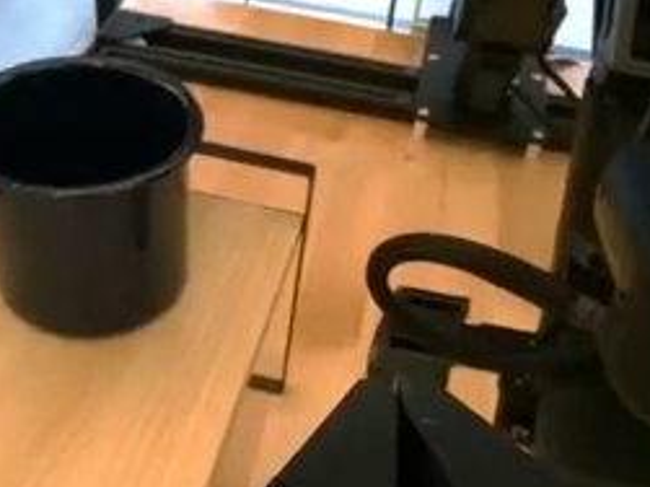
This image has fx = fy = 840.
How far do you reckon pixel (174, 16) is from the low light-wood shelf seen at (242, 270)?
(A) 0.265 m
(B) 0.127 m
(C) 0.552 m
(D) 1.150 m
Answer: C
What's the distance to the low light-wood shelf seen at (242, 270) from the camera position?
(A) 0.419 m
(B) 0.767 m
Answer: A
Check whether pixel (112, 205) lies at a greater depth than pixel (599, 462).
(A) Yes
(B) No
Answer: A
Need depth of pixel (156, 348) from the camera.
(A) 0.375 m
(B) 0.630 m
(C) 0.133 m
(D) 0.223 m
Answer: A
How far away does pixel (174, 16) sit from the point where this was shot?
(A) 0.573 m
(B) 0.894 m
Answer: B
